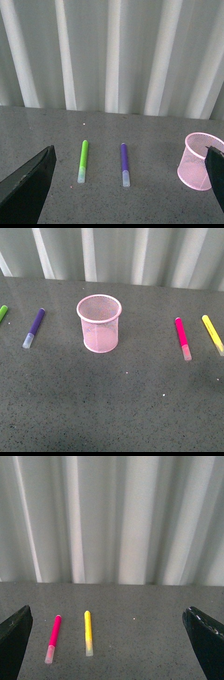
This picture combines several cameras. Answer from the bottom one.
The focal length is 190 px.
1. From where the fingers are now, what move reaches the pink pen at (52,638)? Give all three directions. (Unit: cm) Reply in plain English.
To land the fingertips on the pink pen at (52,638), translate the gripper 9.5 cm left, 28.5 cm down and 21.8 cm forward.
